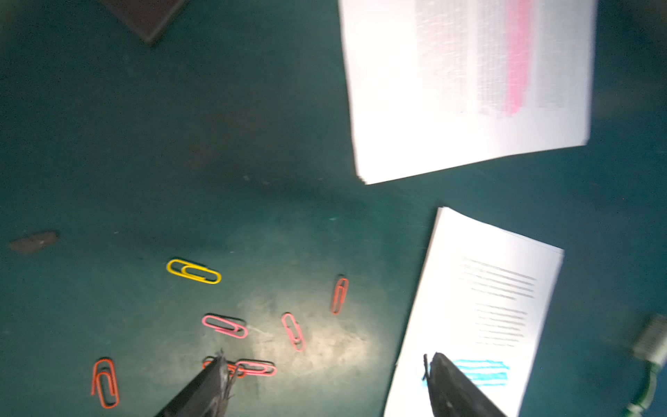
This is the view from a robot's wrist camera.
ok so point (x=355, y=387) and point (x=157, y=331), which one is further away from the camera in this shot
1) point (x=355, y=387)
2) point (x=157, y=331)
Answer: 1
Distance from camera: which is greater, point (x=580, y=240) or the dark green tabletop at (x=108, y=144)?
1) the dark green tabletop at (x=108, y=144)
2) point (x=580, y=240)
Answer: 2
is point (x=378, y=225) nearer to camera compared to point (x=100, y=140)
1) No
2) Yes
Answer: 1
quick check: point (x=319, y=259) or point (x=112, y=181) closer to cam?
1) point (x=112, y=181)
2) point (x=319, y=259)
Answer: 1
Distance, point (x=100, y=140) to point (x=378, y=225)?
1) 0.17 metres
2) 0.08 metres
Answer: 1
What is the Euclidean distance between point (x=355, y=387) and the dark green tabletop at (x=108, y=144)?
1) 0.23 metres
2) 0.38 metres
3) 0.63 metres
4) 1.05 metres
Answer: 1
